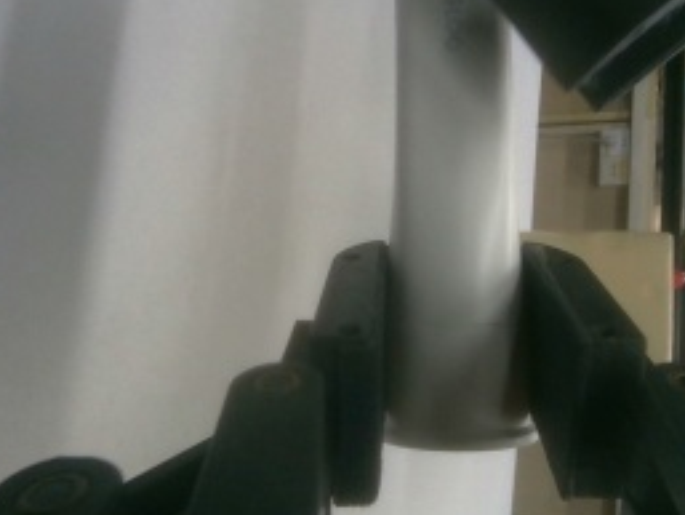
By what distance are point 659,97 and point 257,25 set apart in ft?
4.354

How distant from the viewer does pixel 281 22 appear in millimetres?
177

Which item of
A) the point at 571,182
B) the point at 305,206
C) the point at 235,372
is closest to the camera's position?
the point at 235,372

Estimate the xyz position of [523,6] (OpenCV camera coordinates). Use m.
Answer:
(0.020, -0.027, 0.060)

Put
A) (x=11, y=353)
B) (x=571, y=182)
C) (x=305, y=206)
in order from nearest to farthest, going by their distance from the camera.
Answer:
1. (x=11, y=353)
2. (x=305, y=206)
3. (x=571, y=182)

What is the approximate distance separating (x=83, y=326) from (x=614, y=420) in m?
0.103

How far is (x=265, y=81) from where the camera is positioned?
0.172 m

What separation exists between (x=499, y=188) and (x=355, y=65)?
0.155 metres

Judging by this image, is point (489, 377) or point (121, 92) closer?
point (489, 377)

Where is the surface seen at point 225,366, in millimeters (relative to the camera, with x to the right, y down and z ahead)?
(-31, 30, 161)

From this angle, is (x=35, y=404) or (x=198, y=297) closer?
(x=35, y=404)

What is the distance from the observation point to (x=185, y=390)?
0.487 ft

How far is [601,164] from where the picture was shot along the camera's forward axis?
1.372 m

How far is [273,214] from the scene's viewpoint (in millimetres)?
177

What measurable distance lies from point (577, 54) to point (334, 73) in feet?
0.504

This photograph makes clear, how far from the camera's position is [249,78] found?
0.165m

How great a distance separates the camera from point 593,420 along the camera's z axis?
2.38 inches

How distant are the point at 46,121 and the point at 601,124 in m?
1.481

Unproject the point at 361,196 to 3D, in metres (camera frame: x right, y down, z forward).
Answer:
(0.008, -0.024, 0.227)

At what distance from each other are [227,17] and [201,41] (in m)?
0.014

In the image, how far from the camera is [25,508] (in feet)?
0.185

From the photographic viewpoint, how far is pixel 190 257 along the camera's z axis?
14.8 centimetres

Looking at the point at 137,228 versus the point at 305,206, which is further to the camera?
the point at 305,206
